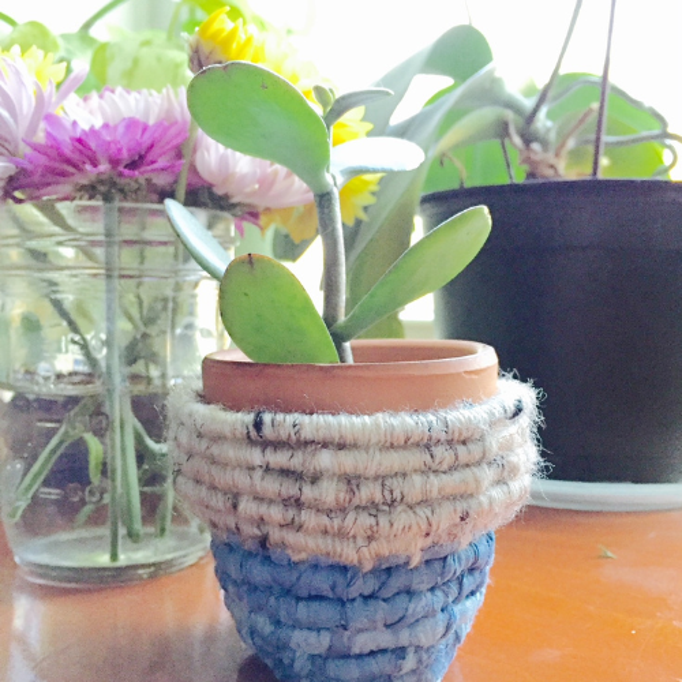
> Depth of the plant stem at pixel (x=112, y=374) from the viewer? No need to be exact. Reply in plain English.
Somewhere near 32 cm.
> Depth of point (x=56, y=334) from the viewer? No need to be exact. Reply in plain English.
Somewhere near 33 cm.
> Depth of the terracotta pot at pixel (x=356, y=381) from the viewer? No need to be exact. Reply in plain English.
Somewhere near 23 cm.
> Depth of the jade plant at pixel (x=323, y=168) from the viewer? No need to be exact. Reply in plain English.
Somewhere near 24 cm.
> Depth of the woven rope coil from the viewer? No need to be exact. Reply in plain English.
Somewhere near 23 cm.
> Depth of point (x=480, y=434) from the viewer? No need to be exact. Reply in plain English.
Somewhere near 24 cm.
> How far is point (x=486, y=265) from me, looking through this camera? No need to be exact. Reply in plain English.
About 39 cm.
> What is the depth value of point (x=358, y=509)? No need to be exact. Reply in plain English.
About 23 cm.
